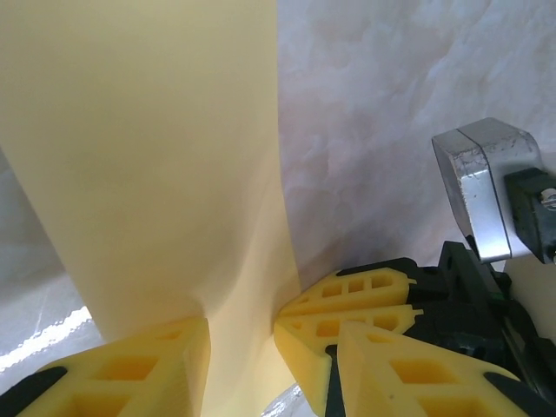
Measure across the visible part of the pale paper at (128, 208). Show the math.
Physical size ≈ 8.6 cm
Endpoints: (38, 216), (282, 195)
Size in the image = √((282 − 38)² + (216 − 195)²) = 245 px
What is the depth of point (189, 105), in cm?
11.2
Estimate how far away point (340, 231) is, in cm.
17.3
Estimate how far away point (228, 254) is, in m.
0.137
